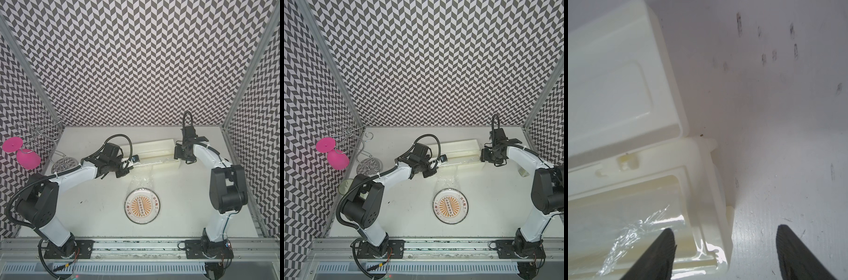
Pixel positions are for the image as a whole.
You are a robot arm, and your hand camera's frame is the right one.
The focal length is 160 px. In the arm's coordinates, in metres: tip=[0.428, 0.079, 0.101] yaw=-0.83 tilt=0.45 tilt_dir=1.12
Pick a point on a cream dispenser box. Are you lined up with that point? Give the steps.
Cream dispenser box: pixel (577, 97)
Going straight down, the gripper lands at: (727, 187)
Error right in the picture: about -0.140 m
Error up in the picture: about 0.089 m
Picture right, in the arm's axes = (cos(yaw), sin(yaw)) = (cos(-0.83), sin(-0.83)) = (0.675, -0.738)
Picture up, in the arm's axes = (-sin(yaw), cos(yaw)) = (0.738, 0.675)
Move = error right * picture right + error up * picture up = -0.140 * (0.675, -0.738) + 0.089 * (0.738, 0.675) = (-0.029, 0.163) m
Target = tip + move = (0.428, 0.079) + (-0.029, 0.163) = (0.399, 0.242) m
Length of the move = sqrt((-0.029)^2 + 0.163^2) = 0.166 m
Lined up (within 0.02 m)? 0.166 >= 0.02, so no
